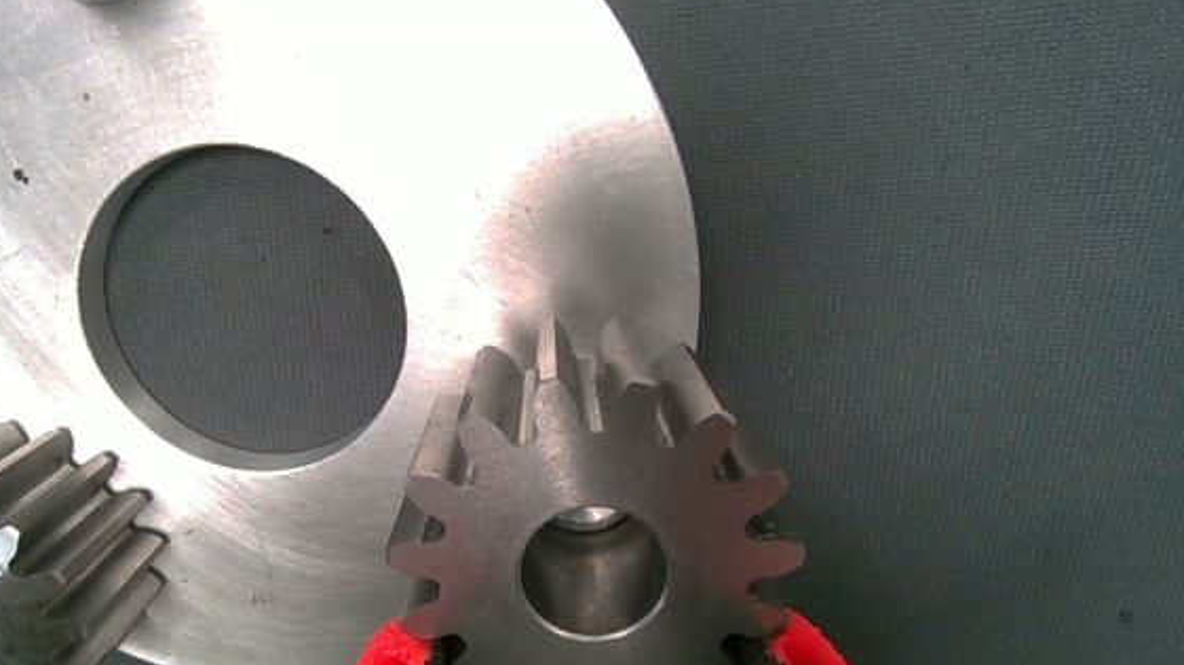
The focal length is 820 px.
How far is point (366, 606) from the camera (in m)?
0.14
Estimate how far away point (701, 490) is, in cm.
7.6
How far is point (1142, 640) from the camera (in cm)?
14.1
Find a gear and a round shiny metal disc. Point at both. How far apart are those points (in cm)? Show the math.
Gear: pixel (585, 535), depth ≈ 9.8 cm
Round shiny metal disc: pixel (421, 53), depth ≈ 10.8 cm
Difference across the image ≈ 6.6 cm
Depth difference = 10.8 − 9.8 = 1.0 cm
Straight-line distance = √(difference across the image² + depth difference²) = √(6.6² + 1.0²) = 6.7 cm
